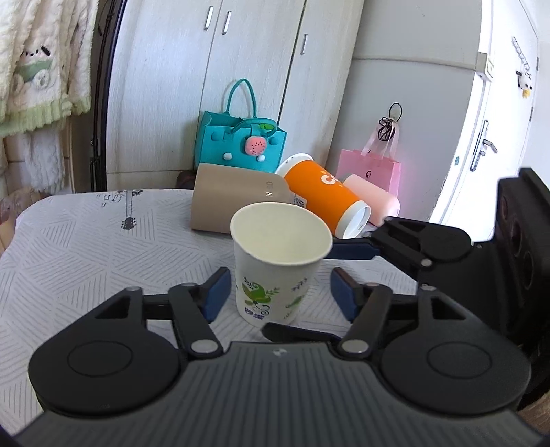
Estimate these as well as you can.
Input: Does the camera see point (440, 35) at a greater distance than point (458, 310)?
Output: yes
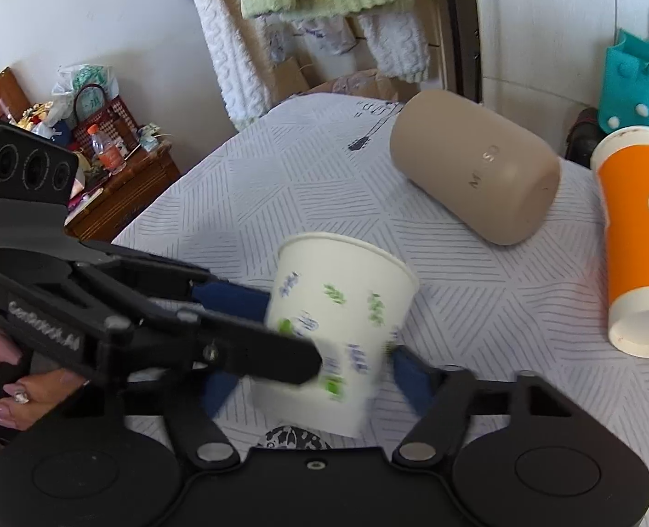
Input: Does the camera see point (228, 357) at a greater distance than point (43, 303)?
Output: yes
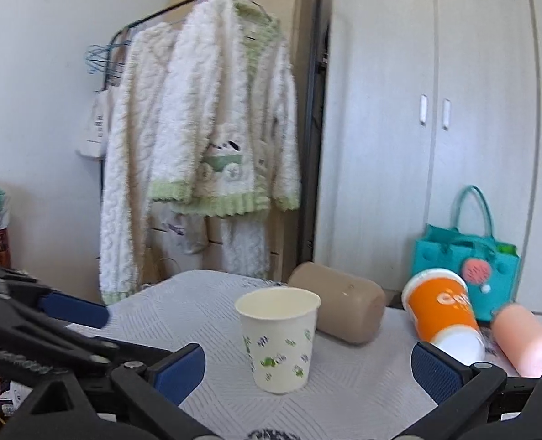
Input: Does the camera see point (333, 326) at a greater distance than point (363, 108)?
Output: no
